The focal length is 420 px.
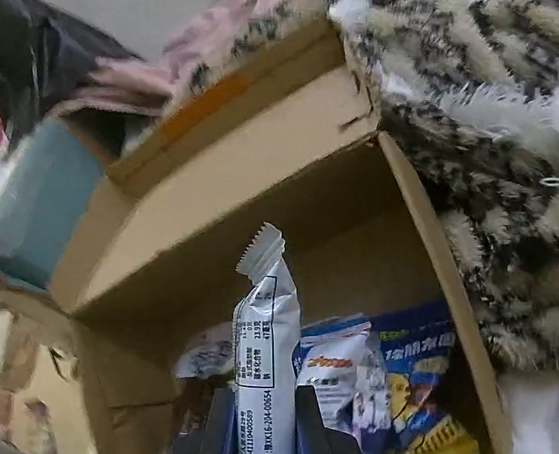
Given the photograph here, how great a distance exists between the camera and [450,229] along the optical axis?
0.890 ft

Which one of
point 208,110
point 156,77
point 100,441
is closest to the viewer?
point 100,441

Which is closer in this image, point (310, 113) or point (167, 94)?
point (310, 113)

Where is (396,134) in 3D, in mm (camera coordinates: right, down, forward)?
(84, -68, 292)

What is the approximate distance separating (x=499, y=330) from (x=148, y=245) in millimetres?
244

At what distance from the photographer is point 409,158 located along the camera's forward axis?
0.951 feet

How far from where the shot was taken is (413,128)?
0.278 metres

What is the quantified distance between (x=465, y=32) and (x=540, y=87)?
0.081 metres

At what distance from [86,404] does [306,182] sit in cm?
23.8

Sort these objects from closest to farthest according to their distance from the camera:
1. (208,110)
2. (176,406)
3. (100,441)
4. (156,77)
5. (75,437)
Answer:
(100,441) < (176,406) < (208,110) < (156,77) < (75,437)

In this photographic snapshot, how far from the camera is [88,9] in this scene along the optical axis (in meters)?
1.379

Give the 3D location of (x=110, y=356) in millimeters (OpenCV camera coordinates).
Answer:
(-145, 108, 330)

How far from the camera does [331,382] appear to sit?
22.6 cm

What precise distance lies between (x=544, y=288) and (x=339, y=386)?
13.4 cm

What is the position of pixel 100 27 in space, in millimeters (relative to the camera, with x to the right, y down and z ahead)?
(-686, -815, 1439)

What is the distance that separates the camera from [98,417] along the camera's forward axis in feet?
0.949

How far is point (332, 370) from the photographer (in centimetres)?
22.8

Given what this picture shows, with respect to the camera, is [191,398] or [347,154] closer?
[347,154]

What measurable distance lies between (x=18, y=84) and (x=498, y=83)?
3.384 feet

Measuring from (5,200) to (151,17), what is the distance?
113.7cm

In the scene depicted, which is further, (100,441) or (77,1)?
(77,1)

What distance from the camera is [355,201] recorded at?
27.2 cm

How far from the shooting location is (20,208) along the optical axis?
628 millimetres
